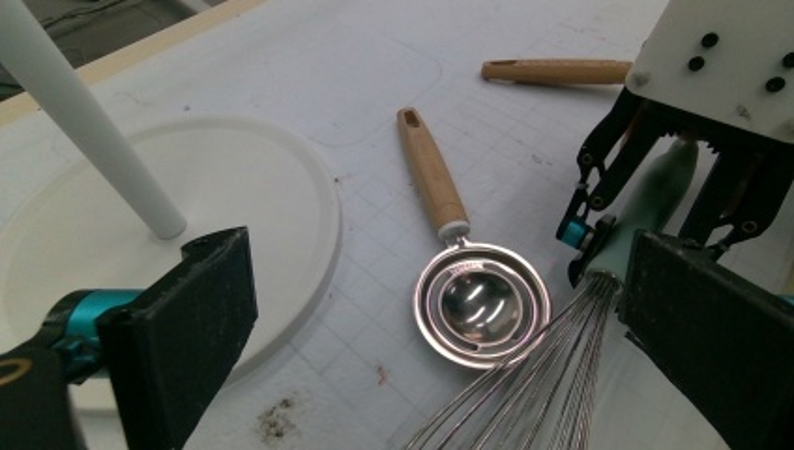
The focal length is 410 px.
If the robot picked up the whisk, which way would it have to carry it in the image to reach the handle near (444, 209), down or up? Up.
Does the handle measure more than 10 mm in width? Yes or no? Yes.
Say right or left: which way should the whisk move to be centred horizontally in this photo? Left.
